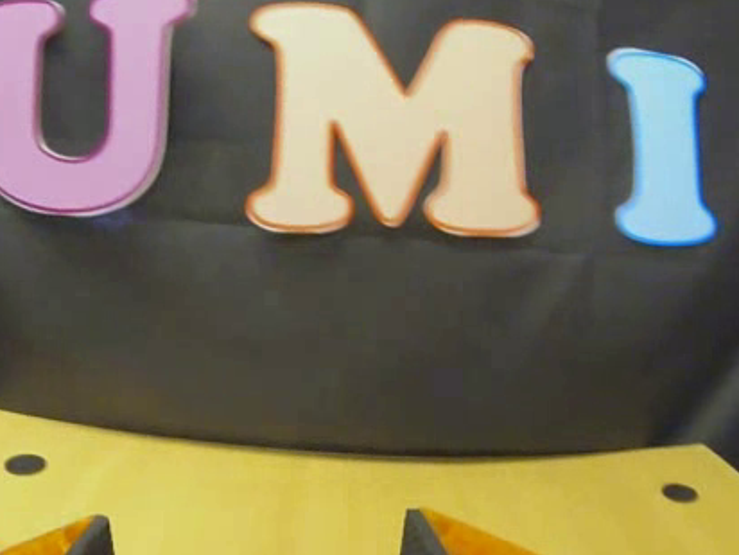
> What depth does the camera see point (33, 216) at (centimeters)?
Maybe 58.1cm.
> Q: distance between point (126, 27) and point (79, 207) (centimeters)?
I'd say 24.1cm.
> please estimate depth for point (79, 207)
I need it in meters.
Point (79, 207) sits about 0.587m away.
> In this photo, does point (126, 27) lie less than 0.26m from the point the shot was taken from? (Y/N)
N
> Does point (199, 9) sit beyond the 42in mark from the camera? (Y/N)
N
